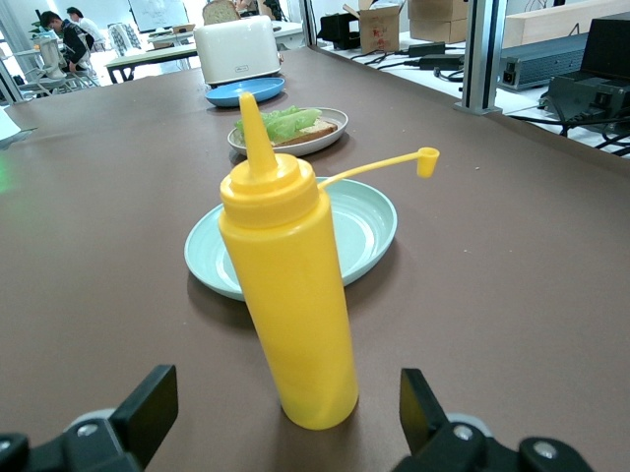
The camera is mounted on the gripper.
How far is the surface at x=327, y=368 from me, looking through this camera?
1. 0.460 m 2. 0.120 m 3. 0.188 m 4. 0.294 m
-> 3
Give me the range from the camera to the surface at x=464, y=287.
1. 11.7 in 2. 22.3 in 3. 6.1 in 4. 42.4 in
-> 1
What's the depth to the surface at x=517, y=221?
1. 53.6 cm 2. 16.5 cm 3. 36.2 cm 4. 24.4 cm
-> 3
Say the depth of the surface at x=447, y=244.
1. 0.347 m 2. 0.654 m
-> 1
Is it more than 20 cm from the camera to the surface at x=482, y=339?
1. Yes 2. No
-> 1
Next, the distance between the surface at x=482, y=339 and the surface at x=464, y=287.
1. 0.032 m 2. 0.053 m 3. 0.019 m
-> 2
